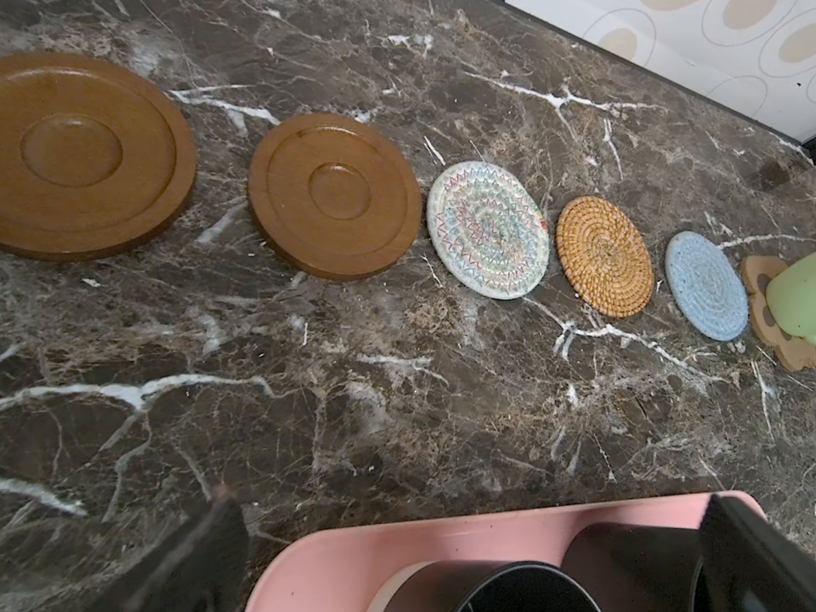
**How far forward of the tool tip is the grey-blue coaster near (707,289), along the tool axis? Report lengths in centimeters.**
33.0

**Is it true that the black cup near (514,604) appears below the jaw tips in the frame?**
yes

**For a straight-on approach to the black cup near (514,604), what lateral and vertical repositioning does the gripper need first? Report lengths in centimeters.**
2.0 right / 14.0 down

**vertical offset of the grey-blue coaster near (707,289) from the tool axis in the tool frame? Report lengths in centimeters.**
13.6 down

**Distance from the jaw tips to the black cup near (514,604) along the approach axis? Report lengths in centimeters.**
6.4

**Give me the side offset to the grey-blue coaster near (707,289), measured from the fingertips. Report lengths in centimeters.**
23.3 right

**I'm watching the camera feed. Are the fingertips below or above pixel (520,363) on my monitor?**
below

